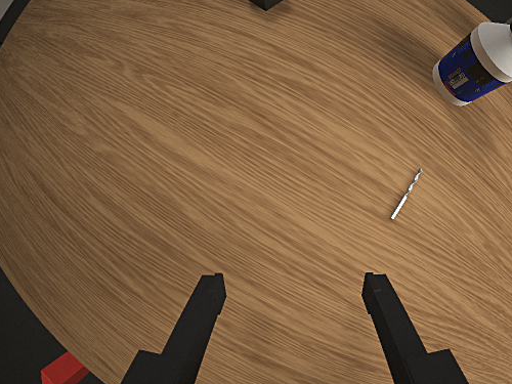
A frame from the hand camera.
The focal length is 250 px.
[INFO] Vertical TCP aim correction toward the drill bit (wrist cam): Up.
[INFO] lateral correction for the point at (65,151): Left.
[INFO] L/R offset from the jaws to the drill bit: 12 centimetres to the right.
[INFO] gripper tip distance to the bottle: 26 centimetres.
